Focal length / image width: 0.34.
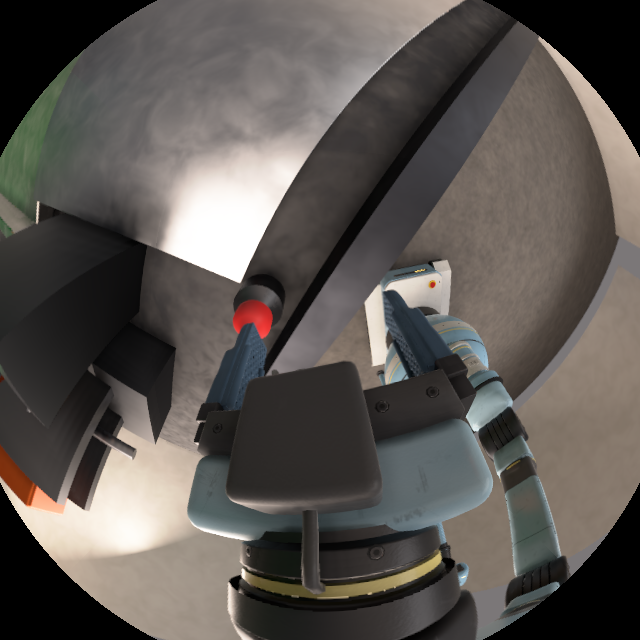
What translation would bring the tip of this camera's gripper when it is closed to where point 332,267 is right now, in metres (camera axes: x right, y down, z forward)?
(0.013, -0.058, 0.070)

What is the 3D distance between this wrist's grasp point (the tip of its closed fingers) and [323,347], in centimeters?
11.8

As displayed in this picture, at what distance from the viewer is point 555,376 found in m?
2.16

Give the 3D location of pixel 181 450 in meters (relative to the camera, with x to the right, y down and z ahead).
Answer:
(-2.168, 2.043, 2.465)

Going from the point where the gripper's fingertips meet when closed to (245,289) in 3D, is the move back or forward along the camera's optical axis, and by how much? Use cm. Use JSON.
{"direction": "forward", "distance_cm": 8.6}

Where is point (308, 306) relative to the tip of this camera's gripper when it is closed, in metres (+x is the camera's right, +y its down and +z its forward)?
(-0.014, -0.017, 0.088)

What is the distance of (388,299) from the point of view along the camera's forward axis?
0.14 metres

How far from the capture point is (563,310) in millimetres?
1448

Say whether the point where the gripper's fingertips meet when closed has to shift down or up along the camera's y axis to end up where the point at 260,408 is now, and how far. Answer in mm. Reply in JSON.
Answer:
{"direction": "down", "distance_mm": 19}

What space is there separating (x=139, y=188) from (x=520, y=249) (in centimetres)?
203.4

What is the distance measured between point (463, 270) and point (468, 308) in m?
0.33

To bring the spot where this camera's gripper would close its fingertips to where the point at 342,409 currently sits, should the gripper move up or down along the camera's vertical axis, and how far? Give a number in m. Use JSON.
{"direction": "down", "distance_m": 0.017}

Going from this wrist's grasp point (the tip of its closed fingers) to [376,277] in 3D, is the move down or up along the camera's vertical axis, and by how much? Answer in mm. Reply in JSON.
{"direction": "up", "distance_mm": 47}

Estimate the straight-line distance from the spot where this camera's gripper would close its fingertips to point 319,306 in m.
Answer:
0.08

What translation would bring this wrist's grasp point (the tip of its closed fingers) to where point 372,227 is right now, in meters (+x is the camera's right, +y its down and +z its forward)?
(0.051, -0.092, 0.036)

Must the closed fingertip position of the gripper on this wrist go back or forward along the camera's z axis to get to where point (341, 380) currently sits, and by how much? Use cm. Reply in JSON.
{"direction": "back", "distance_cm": 10.8}

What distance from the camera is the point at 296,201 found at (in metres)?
0.23

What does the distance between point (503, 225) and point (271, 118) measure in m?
1.63

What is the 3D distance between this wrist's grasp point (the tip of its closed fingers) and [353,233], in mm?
114

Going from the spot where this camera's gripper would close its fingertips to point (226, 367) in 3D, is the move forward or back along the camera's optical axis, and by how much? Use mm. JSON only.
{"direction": "back", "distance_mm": 43}
